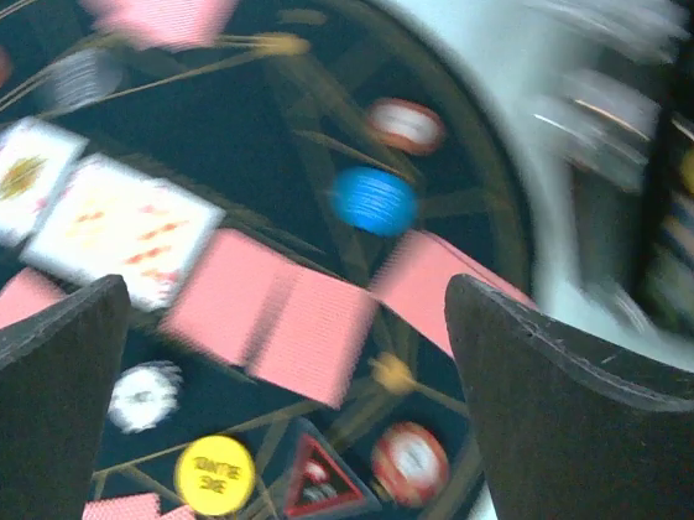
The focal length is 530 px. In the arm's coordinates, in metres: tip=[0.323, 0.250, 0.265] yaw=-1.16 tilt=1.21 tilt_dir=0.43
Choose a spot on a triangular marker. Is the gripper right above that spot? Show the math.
Triangular marker: at (328, 494)
Going straight down, the gripper lands at: (308, 361)
Error right in the picture ≈ 0.012 m
Error up in the picture ≈ -0.089 m
Picture right, in the arm's axes = (cos(yaw), sin(yaw)) = (cos(-1.16), sin(-1.16)) = (0.399, -0.917)
Picture up, in the arm's axes = (-sin(yaw), cos(yaw)) = (0.917, 0.399)
Move = error right × picture right + error up × picture up = 0.012 × (0.399, -0.917) + (-0.089) × (0.917, 0.399) = (-0.077, -0.047) m
Goal = tip + move = (0.323, 0.250) + (-0.077, -0.047) = (0.246, 0.203) m
Distance to move = √((-0.077)² + (-0.047)²) = 0.090 m
Lined up (within 0.02 m)? 0.090 ≥ 0.02, so no
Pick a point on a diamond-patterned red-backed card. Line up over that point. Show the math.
Diamond-patterned red-backed card: at (314, 343)
Going straight down, the gripper lands at: (308, 361)
Error right in the picture ≈ 0.005 m
Error up in the picture ≈ 0.012 m
Picture right, in the arm's axes = (cos(yaw), sin(yaw)) = (cos(-1.16), sin(-1.16)) = (0.399, -0.917)
Picture up, in the arm's axes = (-sin(yaw), cos(yaw)) = (0.917, 0.399)
Move = error right × picture right + error up × picture up = 0.005 × (0.399, -0.917) + 0.012 × (0.917, 0.399) = (0.013, 0.000) m
Goal = tip + move = (0.323, 0.250) + (0.013, 0.000) = (0.336, 0.250) m
Distance to move = √(0.013² + 0.000²) = 0.013 m
Lined up already (within 0.02 m)? 0.013 < 0.02, so yes
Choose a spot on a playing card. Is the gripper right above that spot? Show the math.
Playing card: at (34, 154)
Going straight down, the gripper lands at: (308, 361)
Error right in the picture ≈ -0.226 m
Error up in the picture ≈ 0.168 m
Picture right, in the arm's axes = (cos(yaw), sin(yaw)) = (cos(-1.16), sin(-1.16)) = (0.399, -0.917)
Picture up, in the arm's axes = (-sin(yaw), cos(yaw)) = (0.917, 0.399)
Move = error right × picture right + error up × picture up = -0.226 × (0.399, -0.917) + 0.168 × (0.917, 0.399) = (0.064, 0.274) m
Goal = tip + move = (0.323, 0.250) + (0.064, 0.274) = (0.387, 0.524) m
Distance to move = √(0.064² + 0.274²) = 0.281 m
Lined up (within 0.02 m)? 0.281 ≥ 0.02, so no
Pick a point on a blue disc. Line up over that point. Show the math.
Blue disc: at (376, 201)
Going straight down, the gripper lands at: (308, 361)
Error right in the picture ≈ 0.056 m
Error up in the picture ≈ 0.121 m
Picture right, in the arm's axes = (cos(yaw), sin(yaw)) = (cos(-1.16), sin(-1.16)) = (0.399, -0.917)
Picture up, in the arm's axes = (-sin(yaw), cos(yaw)) = (0.917, 0.399)
Move = error right × picture right + error up × picture up = 0.056 × (0.399, -0.917) + 0.121 × (0.917, 0.399) = (0.133, -0.003) m
Goal = tip + move = (0.323, 0.250) + (0.133, -0.003) = (0.456, 0.247) m
Distance to move = √(0.133² + (-0.003)²) = 0.133 m
Lined up already (within 0.02 m)? 0.133 ≥ 0.02, so no
